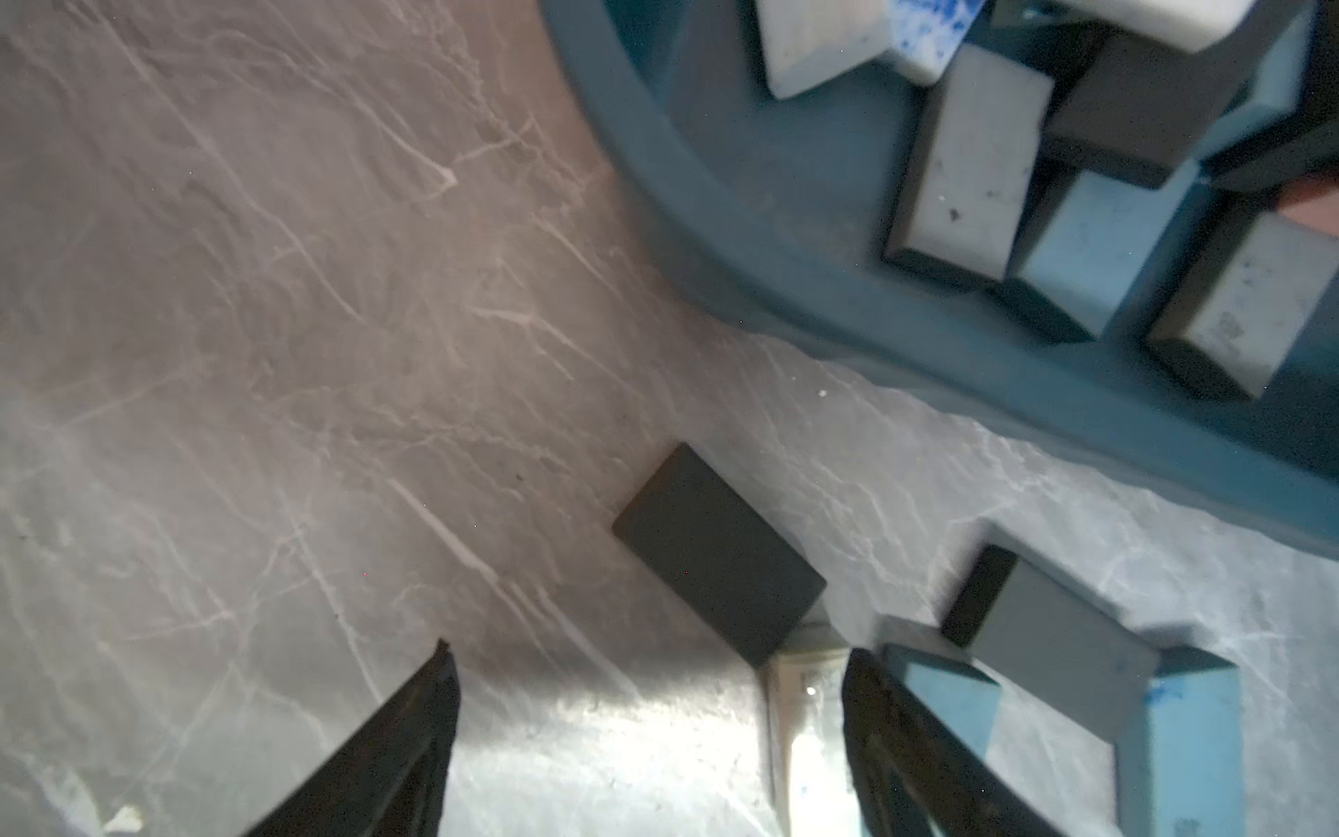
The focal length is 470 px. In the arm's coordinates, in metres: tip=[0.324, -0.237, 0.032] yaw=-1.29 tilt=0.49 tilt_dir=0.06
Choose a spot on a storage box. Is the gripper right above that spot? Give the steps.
Storage box: pixel (726, 240)
Going straight down, the gripper lands at: (647, 636)
Gap right in the image ≈ 0.001 m
Gap up in the image ≈ 0.065 m
Image right, in the arm's axes = (cos(yaw), sin(yaw)) = (cos(-1.29), sin(-1.29)) = (0.277, -0.961)
Image up, in the arm's axes = (-sin(yaw), cos(yaw)) = (0.961, 0.277)
Move = gap right × image right + gap up × image up = 0.001 × (0.277, -0.961) + 0.065 × (0.961, 0.277) = (0.063, 0.017) m
New position = tip + move = (0.324, -0.237) + (0.063, 0.017) = (0.387, -0.220) m
Length of the move = √(0.063² + 0.017²) = 0.065 m
Lined up (within 0.02 m)? 0.065 ≥ 0.02, so no
